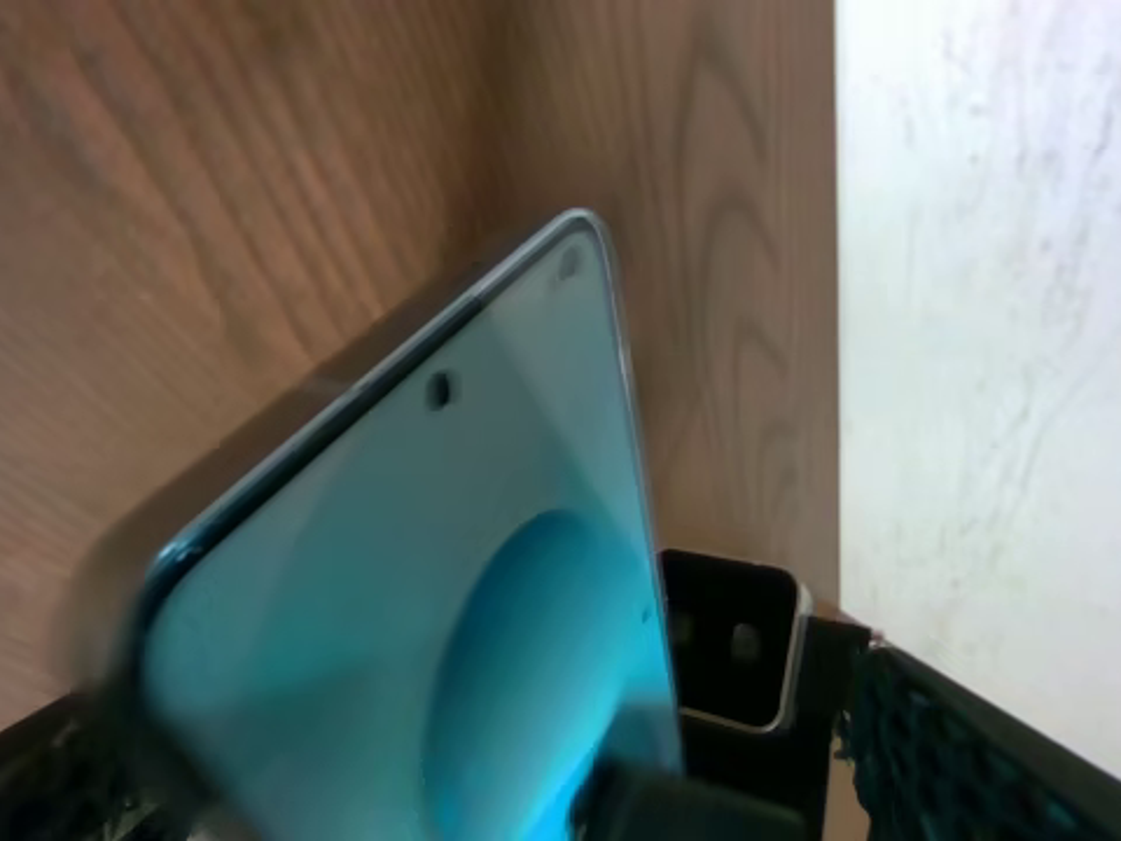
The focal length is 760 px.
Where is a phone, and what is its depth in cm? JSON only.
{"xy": [739, 603], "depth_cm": 19.5}
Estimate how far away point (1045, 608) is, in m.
0.67
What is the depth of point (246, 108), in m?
0.23
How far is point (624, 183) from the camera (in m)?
0.36
